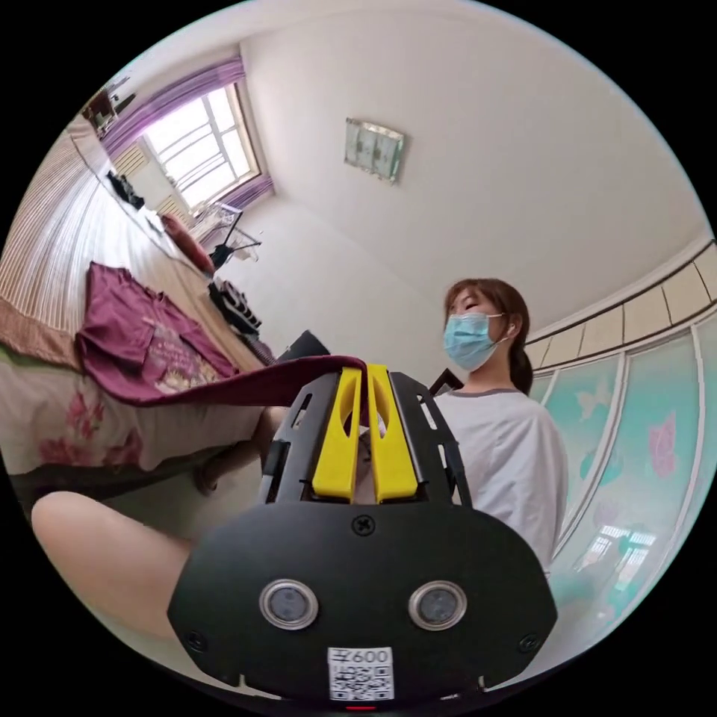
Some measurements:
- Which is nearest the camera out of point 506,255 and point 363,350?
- Point 506,255 sits closer.
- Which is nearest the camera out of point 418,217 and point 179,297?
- Point 179,297 sits closer.
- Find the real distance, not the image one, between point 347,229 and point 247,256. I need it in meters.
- approx 2.32 m
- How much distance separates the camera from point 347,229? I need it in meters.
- About 4.19 m from the camera.
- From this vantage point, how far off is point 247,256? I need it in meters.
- The depth is 3.89 m.
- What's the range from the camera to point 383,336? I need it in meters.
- About 4.41 m from the camera.
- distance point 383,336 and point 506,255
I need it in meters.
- Close to 2.79 m.
